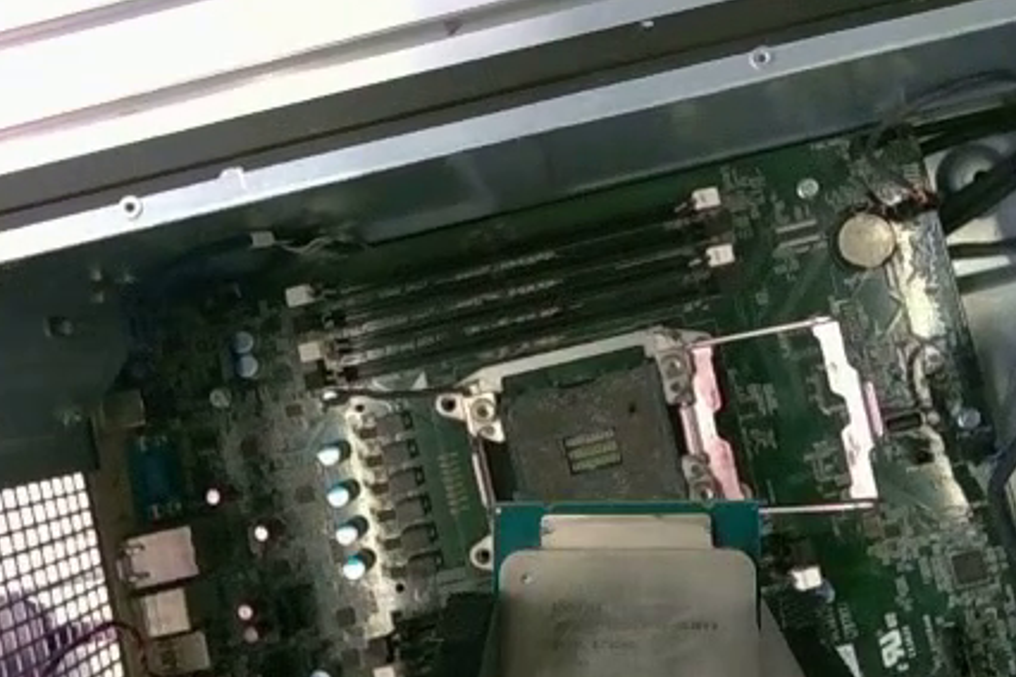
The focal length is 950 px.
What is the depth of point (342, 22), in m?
0.380
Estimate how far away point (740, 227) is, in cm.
34.7
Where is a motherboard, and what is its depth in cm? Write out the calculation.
Location: (738, 330)
Opposite edges: (122, 567), (987, 417)
Size in pixels = √((987 − 122)² + (567 − 417)²) = 878 px
True size ≈ 30.4 cm
Distance = focal length × true size / size in pixels = 950 × 30.4 / 878 = 32.9 cm
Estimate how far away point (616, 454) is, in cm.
33.8
